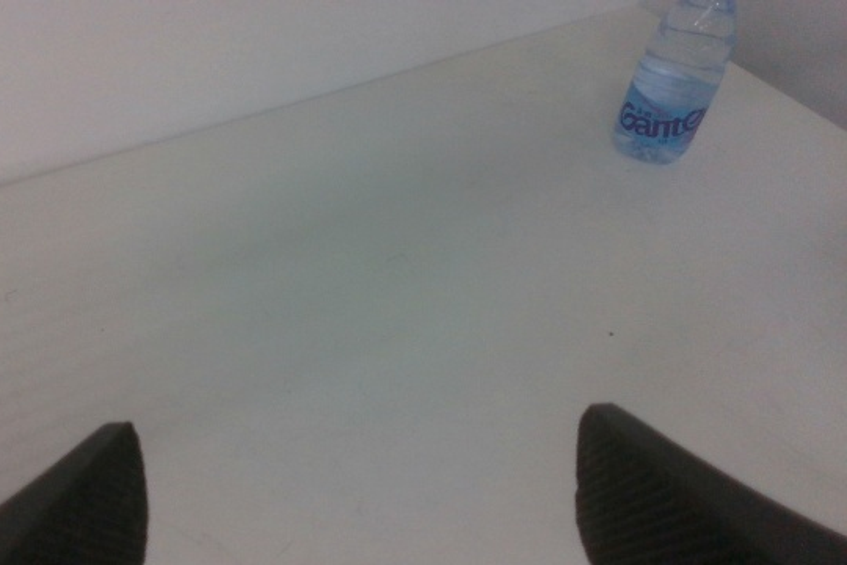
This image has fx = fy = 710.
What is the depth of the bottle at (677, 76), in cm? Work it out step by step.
Real span ≈ 6.6 cm
Edge pixels: (639, 59), (715, 94)
Apparent span = sqrt((715 - 639)^2 + (94 - 59)^2) = 84 px
Distance from the camera = focal length * real span / apparent span = 710 * 6.6 / 84 = 55.8 cm
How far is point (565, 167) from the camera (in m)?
0.65
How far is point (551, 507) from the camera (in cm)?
41.3
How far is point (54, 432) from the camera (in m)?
0.44
